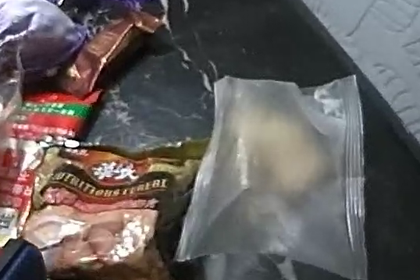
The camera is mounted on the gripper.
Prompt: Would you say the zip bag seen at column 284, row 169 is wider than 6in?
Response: No

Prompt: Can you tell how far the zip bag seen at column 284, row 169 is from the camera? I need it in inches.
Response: 7.3in

